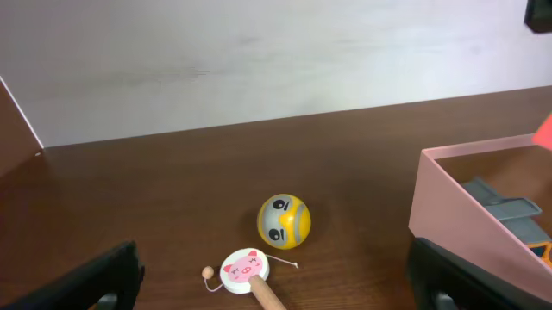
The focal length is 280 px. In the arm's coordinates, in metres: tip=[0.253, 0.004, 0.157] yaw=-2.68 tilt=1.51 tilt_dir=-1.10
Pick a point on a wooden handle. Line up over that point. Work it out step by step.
Wooden handle: pixel (261, 293)
Where the gripper would land: below the image
Offset right in the image ≈ -0.033 m
Offset up in the image ≈ 0.093 m
Image right, in the arm's axes = (cos(yaw), sin(yaw)) = (cos(-2.68), sin(-2.68)) = (-0.895, -0.445)
Image up, in the arm's axes = (-sin(yaw), cos(yaw)) = (0.445, -0.895)
Move = offset right × image right + offset up × image up = -0.033 × (-0.895, -0.445) + 0.093 × (0.445, -0.895) = (0.071, -0.069) m
Target = tip + move = (0.253, 0.004) + (0.071, -0.069) = (0.324, -0.065) m
Length of the move = √(0.071² + (-0.069)²) = 0.099 m
Lined up already (within 0.02 m)? 0.099 ≥ 0.02, so no
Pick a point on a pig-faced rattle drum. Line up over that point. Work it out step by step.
Pig-faced rattle drum: pixel (244, 269)
Where the gripper would land: below the image
Offset right in the image ≈ -0.052 m
Offset up in the image ≈ 0.121 m
Image right, in the arm's axes = (cos(yaw), sin(yaw)) = (cos(-2.68), sin(-2.68)) = (-0.895, -0.445)
Image up, in the arm's axes = (-sin(yaw), cos(yaw)) = (0.445, -0.895)
Move = offset right × image right + offset up × image up = -0.052 × (-0.895, -0.445) + 0.121 × (0.445, -0.895) = (0.100, -0.085) m
Target = tip + move = (0.253, 0.004) + (0.100, -0.085) = (0.353, -0.081) m
Length of the move = √(0.100² + (-0.085)²) = 0.131 m
Lined up already (within 0.02 m)? 0.131 ≥ 0.02, so no
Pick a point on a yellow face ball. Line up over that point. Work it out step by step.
Yellow face ball: pixel (285, 214)
Where the gripper would land: below the image
Offset right in the image ≈ -0.006 m
Offset up in the image ≈ 0.149 m
Image right, in the arm's axes = (cos(yaw), sin(yaw)) = (cos(-2.68), sin(-2.68)) = (-0.895, -0.445)
Image up, in the arm's axes = (-sin(yaw), cos(yaw)) = (0.445, -0.895)
Move = offset right × image right + offset up × image up = -0.006 × (-0.895, -0.445) + 0.149 × (0.445, -0.895) = (0.072, -0.131) m
Target = tip + move = (0.253, 0.004) + (0.072, -0.131) = (0.325, -0.127) m
Length of the move = √(0.072² + (-0.131)²) = 0.149 m
Lined up already (within 0.02 m)? 0.149 ≥ 0.02, so no
